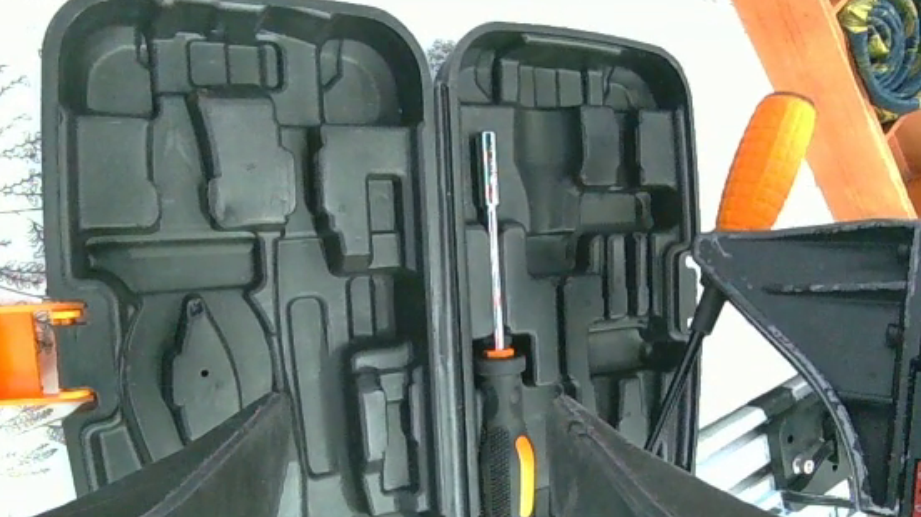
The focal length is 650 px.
**If the picture stays fixed, which way must the frame move to put the orange latch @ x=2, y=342 in the centre, right or left? Answer in JSON.**
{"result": "left"}

**Would the case @ x=266, y=227 be cut away before the middle if you cropped the photo bit by bit from its right side? Answer in JSON.**
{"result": "no"}

